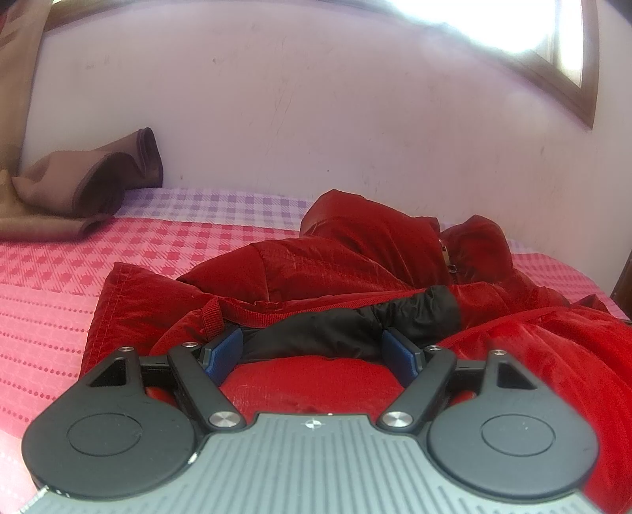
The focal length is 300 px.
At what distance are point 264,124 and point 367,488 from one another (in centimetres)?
41.3

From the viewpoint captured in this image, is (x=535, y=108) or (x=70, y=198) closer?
(x=70, y=198)

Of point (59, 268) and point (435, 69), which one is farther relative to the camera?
point (435, 69)

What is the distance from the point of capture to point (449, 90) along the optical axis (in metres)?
0.353

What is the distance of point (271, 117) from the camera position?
37.0cm

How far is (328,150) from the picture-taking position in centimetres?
39.6

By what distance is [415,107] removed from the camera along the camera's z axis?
36.7cm

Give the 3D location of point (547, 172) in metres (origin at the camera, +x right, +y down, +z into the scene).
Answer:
(0.432, -0.169, 0.394)

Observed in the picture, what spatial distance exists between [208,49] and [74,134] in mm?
266

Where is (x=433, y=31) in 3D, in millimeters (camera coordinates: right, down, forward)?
(182, -348, 310)

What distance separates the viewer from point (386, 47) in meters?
0.326

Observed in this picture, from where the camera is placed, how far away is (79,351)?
0.141m

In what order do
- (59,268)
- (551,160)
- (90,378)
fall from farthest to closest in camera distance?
(551,160), (59,268), (90,378)

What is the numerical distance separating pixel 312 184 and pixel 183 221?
19.3 cm

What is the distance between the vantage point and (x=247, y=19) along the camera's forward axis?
298mm

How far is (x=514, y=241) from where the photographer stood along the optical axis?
0.462 metres

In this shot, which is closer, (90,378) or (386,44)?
(90,378)

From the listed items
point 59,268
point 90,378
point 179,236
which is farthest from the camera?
point 179,236

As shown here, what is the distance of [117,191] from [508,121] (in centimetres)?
59.5

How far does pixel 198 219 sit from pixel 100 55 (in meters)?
0.346

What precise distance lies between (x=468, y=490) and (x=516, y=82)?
55.3 cm

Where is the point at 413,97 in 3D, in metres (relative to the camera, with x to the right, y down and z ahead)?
(0.147, -0.242, 0.361)

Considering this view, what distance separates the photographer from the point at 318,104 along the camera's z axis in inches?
14.34
